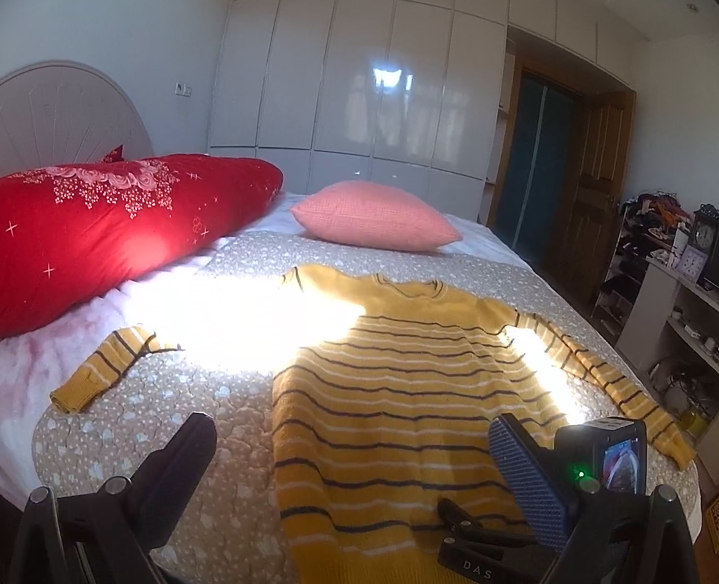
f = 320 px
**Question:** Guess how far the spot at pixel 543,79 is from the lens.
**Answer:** 232.2 centimetres

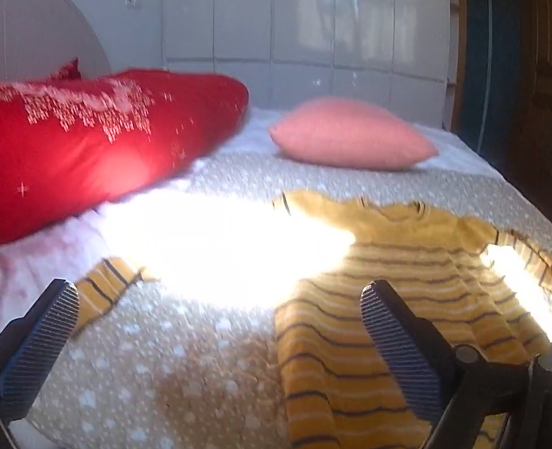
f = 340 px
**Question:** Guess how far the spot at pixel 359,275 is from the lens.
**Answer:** 42.6 centimetres

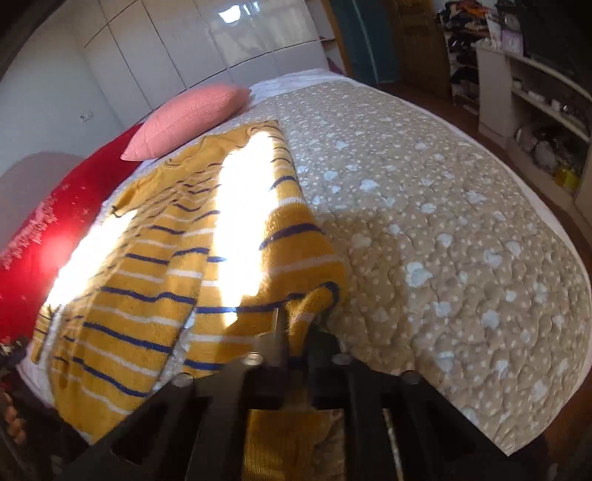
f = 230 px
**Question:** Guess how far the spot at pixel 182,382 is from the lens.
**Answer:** 6.3 centimetres

